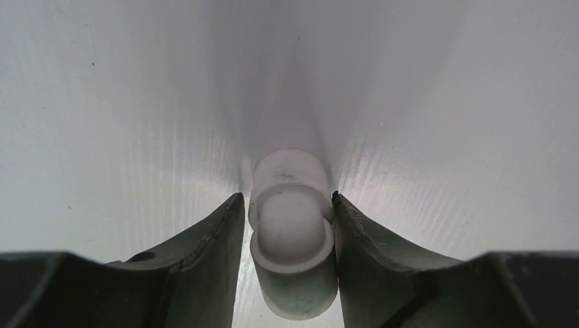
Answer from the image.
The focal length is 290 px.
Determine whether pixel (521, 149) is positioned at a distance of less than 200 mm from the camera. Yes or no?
Yes.
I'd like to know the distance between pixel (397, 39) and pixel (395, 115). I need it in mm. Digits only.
32
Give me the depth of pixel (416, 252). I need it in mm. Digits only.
77
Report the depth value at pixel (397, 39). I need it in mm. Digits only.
116
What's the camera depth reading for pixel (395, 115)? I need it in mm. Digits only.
132
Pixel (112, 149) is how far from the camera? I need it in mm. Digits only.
139
